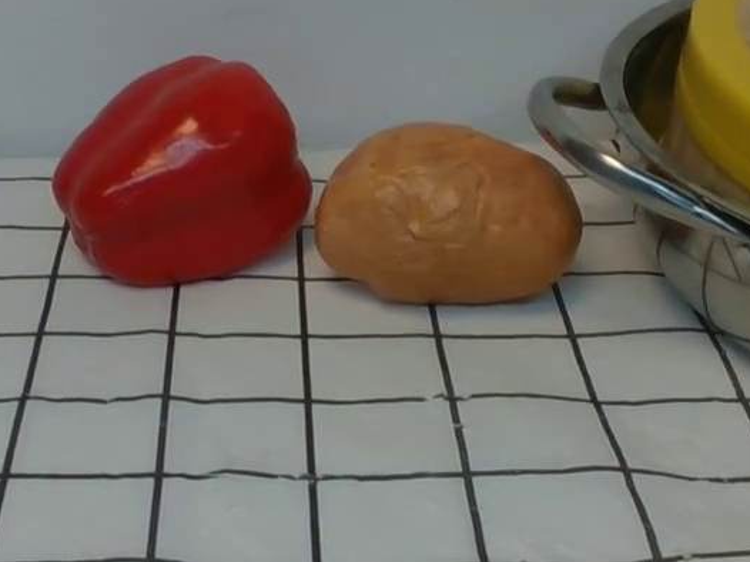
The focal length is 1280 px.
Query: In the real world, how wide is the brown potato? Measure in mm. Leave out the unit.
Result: 62
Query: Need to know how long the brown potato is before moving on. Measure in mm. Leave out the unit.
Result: 90
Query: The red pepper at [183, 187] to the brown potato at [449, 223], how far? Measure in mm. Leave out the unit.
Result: 95
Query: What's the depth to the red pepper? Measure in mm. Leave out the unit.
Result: 455
